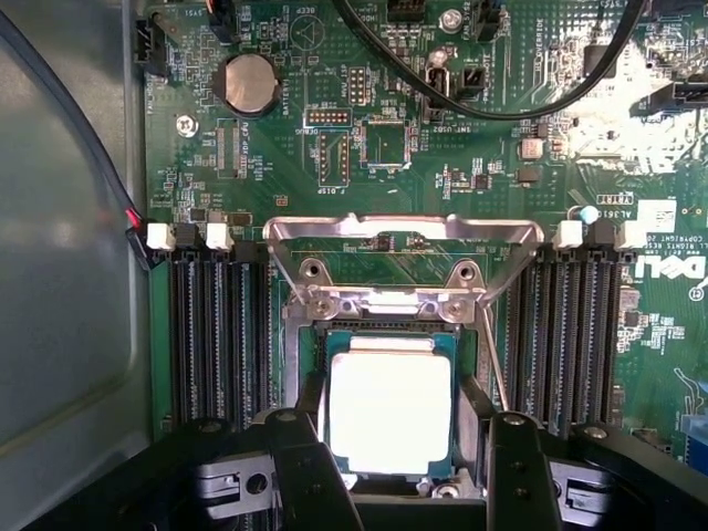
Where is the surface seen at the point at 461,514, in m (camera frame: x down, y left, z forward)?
(0.044, -0.019, 0.078)

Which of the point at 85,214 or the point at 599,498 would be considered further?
the point at 85,214

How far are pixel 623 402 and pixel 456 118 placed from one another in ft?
0.400

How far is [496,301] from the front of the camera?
15.9cm

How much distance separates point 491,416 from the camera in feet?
0.381

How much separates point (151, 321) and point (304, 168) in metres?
0.083

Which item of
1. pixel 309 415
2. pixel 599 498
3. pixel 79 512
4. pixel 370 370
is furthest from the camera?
pixel 370 370

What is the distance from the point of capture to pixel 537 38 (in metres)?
0.152

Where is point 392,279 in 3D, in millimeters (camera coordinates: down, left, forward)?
(3, -14, 162)

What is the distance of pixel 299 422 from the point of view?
0.352 ft

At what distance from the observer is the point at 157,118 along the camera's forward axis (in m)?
0.162

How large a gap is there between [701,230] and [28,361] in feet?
0.714

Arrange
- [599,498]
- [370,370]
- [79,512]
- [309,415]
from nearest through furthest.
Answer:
[79,512], [599,498], [309,415], [370,370]

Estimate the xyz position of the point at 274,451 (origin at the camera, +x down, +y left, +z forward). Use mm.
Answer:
(38, 17, 92)

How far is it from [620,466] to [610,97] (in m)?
0.124

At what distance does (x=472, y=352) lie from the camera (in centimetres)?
16.1

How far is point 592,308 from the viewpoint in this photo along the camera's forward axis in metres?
0.155

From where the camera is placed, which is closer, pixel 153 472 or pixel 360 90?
pixel 153 472

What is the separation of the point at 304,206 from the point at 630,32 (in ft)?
0.394

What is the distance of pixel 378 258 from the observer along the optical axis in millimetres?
161

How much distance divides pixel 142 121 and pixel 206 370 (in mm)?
96

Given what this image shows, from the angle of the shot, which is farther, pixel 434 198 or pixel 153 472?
pixel 434 198

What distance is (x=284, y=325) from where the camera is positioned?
0.164 m
